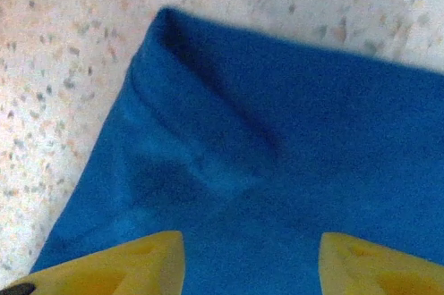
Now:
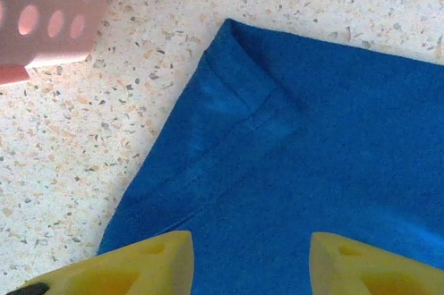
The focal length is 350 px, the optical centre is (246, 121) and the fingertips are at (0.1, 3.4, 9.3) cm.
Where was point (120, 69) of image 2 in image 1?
[25, 72]
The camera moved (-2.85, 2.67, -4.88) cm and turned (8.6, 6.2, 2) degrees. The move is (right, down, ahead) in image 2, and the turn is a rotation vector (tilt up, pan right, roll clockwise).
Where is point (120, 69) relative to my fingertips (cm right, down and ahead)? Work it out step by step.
In image 1: (25, 72)
Lens distortion: small
Corrected for the turn = (25, 72) rotated by (-8.6, -6.2, -2) degrees = (-31, 132)
Shift in x = -31 − 120 = -151 px
Pixels from centre = -31 − 246 = -277 px
Depth = (focal length × move right − pixels from centre × move ahead) / shift = (350 × (-2.85) − (-277) × (-4.88)) / (-151) = (-997.5 − 1351.76) / (-151) = -2349.26 / (-151) = 15.6 cm
Right of the camera = (x − centre x) × depth / focal length = (120 − 246) × 15.6 / 350 = -5.6 cm
Down from the camera = (y − centre y) × depth / focal length = (69 − 121) × 15.6 / 350 = -2.3 cm
From the fingertips = (right, down, depth) − fingertips = (-5.6, -2.3, 15.6) − (0.1, 3.4, 9.3) = (-5.7, -5.7, 6.3) cm
Between the fingers? no
